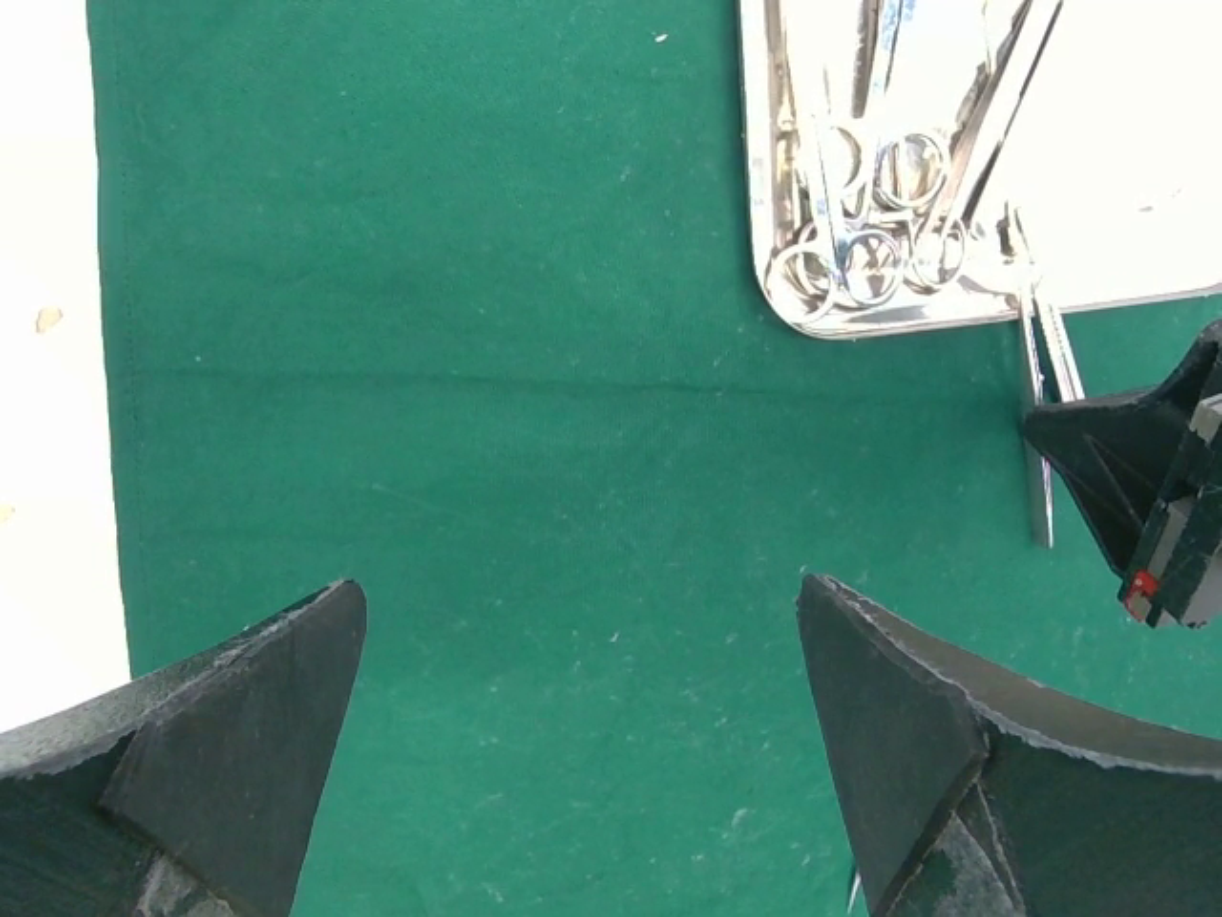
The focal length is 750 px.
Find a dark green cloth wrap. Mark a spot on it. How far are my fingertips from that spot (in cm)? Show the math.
Where the fingertips would meet: at (582, 587), depth ≈ 14.8 cm
Dark green cloth wrap: at (478, 287), depth ≈ 24.8 cm
Ahead = object depth - fingertip depth = 24.8 - 14.8 = 10.0 cm
Right of the fingertips ≈ -4.0 cm
Down from the fingertips ≈ -8.4 cm
Total distance = √(ahead² + right² + down²) = √(10.0² + (-4.0)² + (-8.4)²) = 13.7 cm
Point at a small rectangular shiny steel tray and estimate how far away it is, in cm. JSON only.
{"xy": [1127, 191], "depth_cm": 30.2}
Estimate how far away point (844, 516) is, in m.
0.302
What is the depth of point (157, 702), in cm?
8.6
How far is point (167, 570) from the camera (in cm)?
24.3
